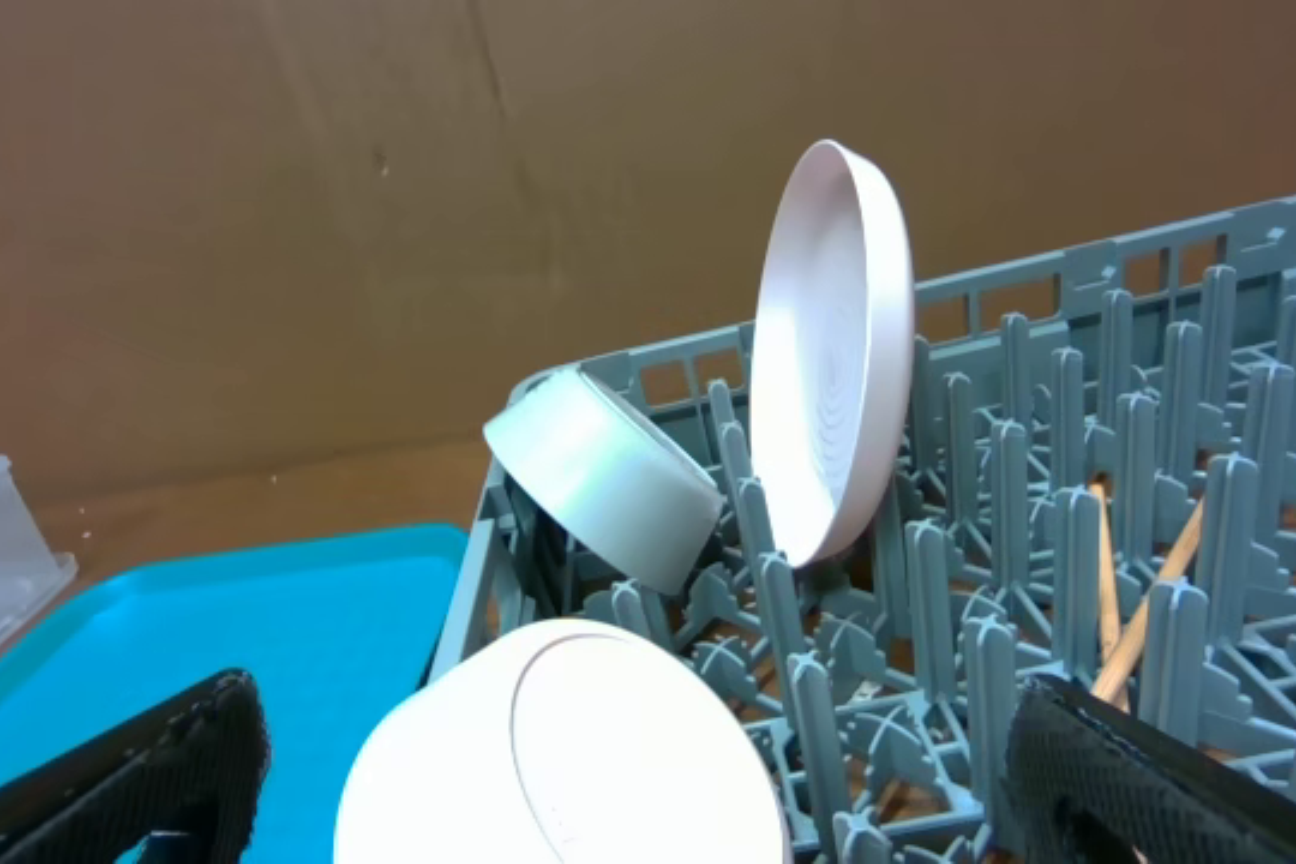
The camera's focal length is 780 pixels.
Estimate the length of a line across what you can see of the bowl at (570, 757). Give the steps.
True span ≈ 10.0 cm
Edge pixels: (368, 741), (747, 741)
Span in the image = 747 - 368 = 379 px
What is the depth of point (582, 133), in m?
0.55
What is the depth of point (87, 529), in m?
0.68
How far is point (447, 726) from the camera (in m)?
0.18
